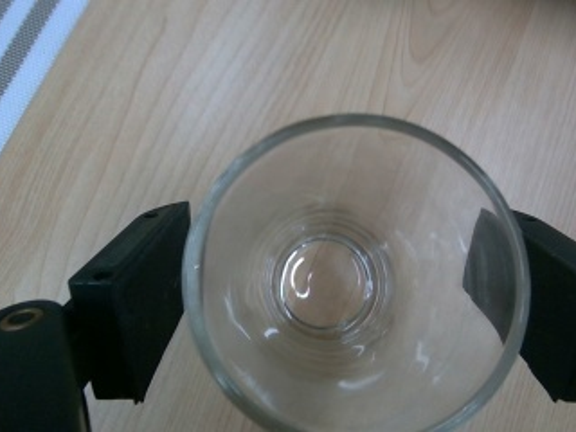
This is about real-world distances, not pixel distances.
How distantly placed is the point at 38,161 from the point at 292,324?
0.146m

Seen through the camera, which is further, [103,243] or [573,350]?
[103,243]

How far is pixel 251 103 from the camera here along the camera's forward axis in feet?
0.639

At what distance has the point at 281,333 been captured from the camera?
0.169 metres

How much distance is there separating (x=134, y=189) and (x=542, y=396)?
20.8 centimetres

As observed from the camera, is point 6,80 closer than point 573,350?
No

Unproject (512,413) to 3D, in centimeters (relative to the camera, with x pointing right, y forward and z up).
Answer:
(9.8, 16.7, -8.6)

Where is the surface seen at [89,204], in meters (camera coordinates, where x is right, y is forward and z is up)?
(-0.095, 0.188, 0.006)

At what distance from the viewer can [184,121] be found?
0.194m

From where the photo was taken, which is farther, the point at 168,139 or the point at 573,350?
the point at 168,139

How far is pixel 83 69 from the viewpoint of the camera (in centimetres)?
20.1

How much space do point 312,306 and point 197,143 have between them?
3.77 inches

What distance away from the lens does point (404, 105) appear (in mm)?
193

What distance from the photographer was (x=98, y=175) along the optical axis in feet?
0.624

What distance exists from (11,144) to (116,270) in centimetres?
16.8

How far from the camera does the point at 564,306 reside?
0.233 ft

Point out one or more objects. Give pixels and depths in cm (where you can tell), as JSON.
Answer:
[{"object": "wooden table", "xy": [303, 62], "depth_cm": 19.8}, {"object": "clear drinking glass", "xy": [348, 278]}]

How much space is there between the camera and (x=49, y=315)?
0.067 m
